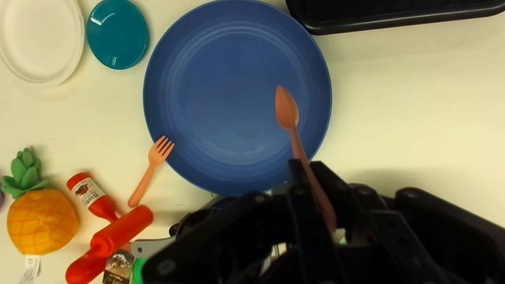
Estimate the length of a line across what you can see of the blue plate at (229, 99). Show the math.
Actual size ≈ 23.6 cm
Edges: (172, 150), (309, 34)
Apparent size = √((309 - 172)² + (150 - 34)²) = 180 px
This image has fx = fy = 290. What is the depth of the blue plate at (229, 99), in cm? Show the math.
Distance = focal length · actual size / apparent size = 290 · 23.6 / 180 = 38.0 cm
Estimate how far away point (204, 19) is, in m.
0.374
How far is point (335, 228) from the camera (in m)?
0.125
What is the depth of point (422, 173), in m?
0.362
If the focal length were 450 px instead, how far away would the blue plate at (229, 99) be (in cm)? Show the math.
Distance = focal length · actual size / apparent size = 450 · 23.6 / 180 = 59.0 cm
